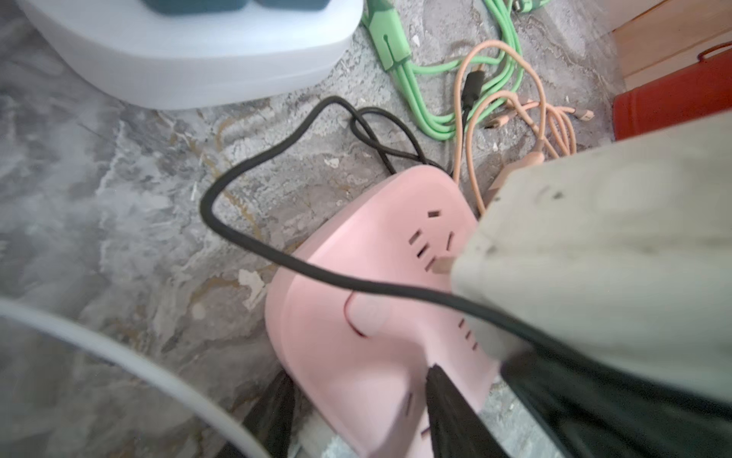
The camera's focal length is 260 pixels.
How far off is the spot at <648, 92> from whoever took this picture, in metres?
0.293

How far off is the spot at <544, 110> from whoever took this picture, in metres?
0.206

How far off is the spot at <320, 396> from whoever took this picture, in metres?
0.078

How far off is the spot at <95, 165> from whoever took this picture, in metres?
0.078

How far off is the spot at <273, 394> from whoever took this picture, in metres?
0.079

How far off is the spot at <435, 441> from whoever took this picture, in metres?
0.084

